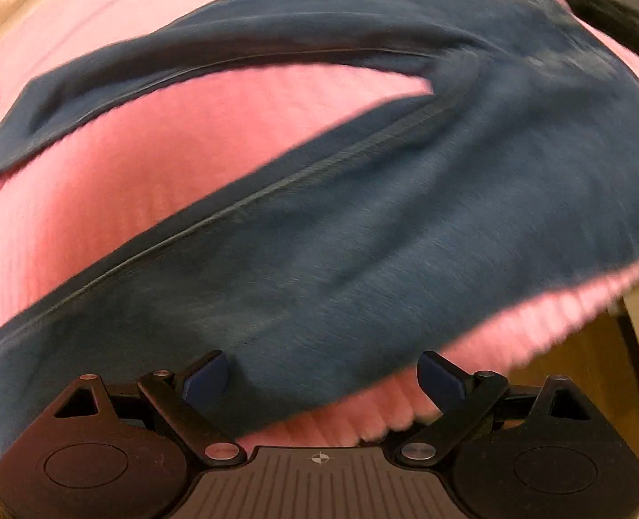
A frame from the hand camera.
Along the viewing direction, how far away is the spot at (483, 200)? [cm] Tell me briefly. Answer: Relative to the camera, the spot at (483, 200) sits at a depth of 18 cm.
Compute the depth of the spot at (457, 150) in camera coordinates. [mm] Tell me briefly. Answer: The spot at (457, 150) lies at roughly 183 mm from the camera.
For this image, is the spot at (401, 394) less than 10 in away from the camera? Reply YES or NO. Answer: YES
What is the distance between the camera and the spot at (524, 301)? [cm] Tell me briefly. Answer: The spot at (524, 301) sits 16 cm from the camera.
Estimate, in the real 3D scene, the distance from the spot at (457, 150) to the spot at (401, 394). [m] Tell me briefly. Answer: As the crow flies, the spot at (457, 150) to the spot at (401, 394) is 0.15 m.
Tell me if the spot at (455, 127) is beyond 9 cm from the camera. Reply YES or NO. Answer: YES
